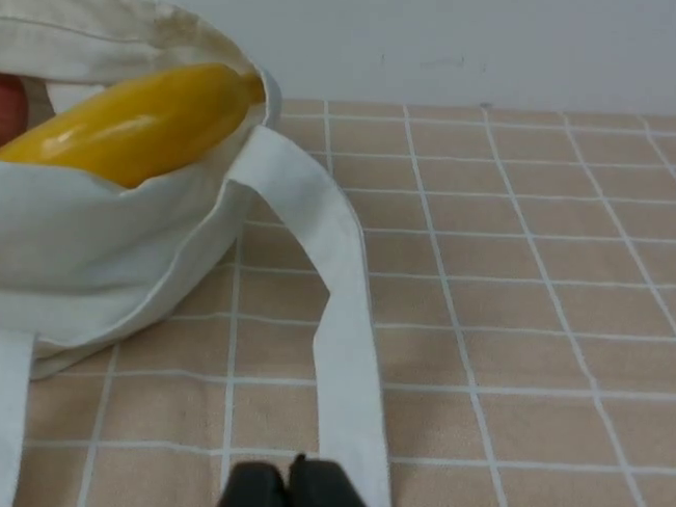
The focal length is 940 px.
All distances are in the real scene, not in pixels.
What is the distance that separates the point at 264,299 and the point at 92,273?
0.12 metres

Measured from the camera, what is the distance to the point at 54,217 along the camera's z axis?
27.9 cm

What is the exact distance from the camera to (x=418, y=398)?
0.36m

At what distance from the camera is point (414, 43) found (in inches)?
21.88

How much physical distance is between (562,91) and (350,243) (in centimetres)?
31.3

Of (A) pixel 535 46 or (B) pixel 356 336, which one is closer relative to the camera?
(B) pixel 356 336

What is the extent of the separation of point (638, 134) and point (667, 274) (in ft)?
0.47

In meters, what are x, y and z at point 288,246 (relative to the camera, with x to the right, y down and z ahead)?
(-0.023, -0.003, 0.437)

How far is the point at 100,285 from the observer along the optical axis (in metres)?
0.30

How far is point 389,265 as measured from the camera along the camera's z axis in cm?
43.5

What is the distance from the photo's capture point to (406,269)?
43.4 cm

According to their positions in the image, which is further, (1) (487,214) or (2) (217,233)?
(1) (487,214)

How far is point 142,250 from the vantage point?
0.30 metres

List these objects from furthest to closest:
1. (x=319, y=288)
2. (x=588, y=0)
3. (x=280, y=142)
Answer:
1. (x=588, y=0)
2. (x=319, y=288)
3. (x=280, y=142)

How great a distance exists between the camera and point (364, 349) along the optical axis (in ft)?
1.05

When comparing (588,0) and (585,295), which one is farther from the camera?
(588,0)

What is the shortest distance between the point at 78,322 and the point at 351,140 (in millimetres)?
261

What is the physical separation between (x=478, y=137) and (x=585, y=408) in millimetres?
222

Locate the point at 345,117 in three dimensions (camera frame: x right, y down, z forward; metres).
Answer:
(0.004, -0.080, 0.559)

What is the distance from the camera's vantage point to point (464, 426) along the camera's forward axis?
0.35 meters

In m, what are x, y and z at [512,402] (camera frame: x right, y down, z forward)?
(0.066, 0.057, 0.364)

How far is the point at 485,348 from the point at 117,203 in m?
0.17

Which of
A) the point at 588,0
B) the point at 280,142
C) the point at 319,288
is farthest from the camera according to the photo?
the point at 588,0
